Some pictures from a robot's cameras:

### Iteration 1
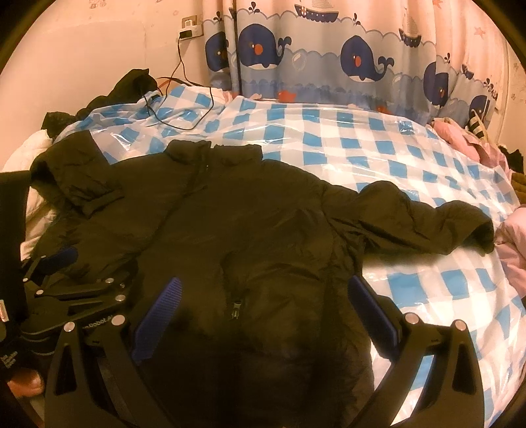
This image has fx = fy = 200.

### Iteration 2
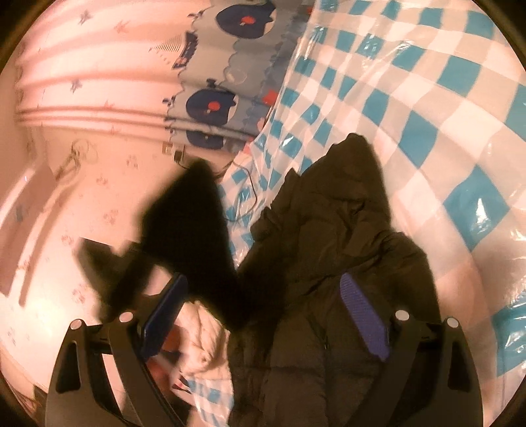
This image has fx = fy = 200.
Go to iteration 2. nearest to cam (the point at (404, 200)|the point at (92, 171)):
point at (404, 200)

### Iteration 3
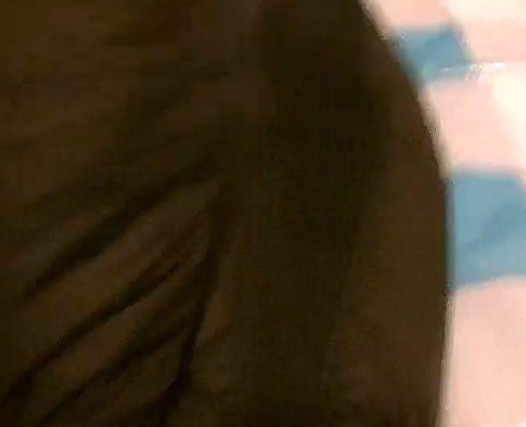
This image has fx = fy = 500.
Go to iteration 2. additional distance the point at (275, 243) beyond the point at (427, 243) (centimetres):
36.2
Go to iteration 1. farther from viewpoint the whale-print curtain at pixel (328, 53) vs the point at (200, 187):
whale-print curtain at pixel (328, 53)
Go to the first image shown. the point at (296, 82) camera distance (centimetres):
72.8
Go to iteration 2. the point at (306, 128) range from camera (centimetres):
47.1
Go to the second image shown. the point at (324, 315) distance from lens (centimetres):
22.1
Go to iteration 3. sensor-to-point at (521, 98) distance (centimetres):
22.2
